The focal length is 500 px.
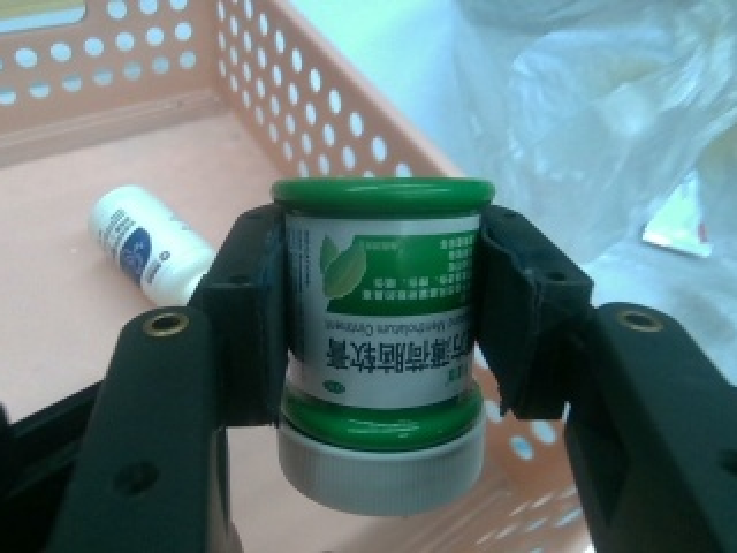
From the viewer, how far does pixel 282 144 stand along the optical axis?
24.2cm

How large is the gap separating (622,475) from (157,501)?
5.4cm

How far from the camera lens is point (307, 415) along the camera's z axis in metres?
0.093

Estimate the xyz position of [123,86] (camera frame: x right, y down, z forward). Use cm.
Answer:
(-13.0, -10.0, 25.8)

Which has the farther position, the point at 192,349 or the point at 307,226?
the point at 307,226

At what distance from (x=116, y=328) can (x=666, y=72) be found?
0.416 metres

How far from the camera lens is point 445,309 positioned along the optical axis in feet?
0.303

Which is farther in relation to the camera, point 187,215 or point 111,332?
point 187,215

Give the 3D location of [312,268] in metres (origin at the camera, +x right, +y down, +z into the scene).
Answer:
(-0.011, -0.001, 0.092)

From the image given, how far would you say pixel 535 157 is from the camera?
299 mm

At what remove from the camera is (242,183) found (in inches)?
9.85

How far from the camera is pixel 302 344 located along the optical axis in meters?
0.097

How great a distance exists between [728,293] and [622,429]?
25.0 centimetres

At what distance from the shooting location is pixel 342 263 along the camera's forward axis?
89 millimetres

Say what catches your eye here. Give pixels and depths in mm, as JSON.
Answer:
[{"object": "small white bottle", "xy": [146, 245], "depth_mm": 184}, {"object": "green-lidded ointment jar", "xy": [385, 335], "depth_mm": 90}]

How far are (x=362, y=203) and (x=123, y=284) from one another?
0.158 metres

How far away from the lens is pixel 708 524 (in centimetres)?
4.4

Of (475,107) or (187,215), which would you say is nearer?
(187,215)
